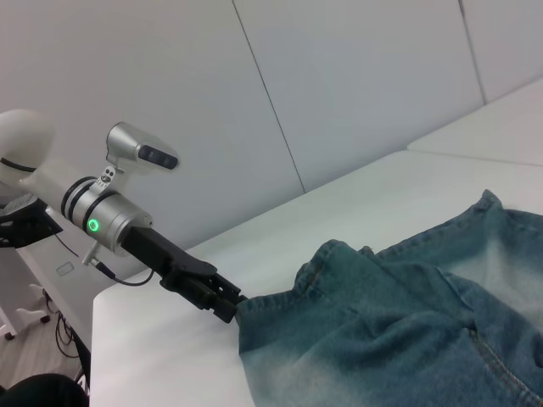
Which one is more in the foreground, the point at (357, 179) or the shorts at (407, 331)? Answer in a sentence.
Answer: In this photo, of the point at (357, 179) and the shorts at (407, 331), the one closer to the camera is the shorts at (407, 331).
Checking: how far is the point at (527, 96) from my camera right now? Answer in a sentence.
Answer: From the viewpoint of this photo, the point at (527, 96) is 964 mm away.
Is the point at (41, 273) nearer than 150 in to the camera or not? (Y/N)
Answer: Y
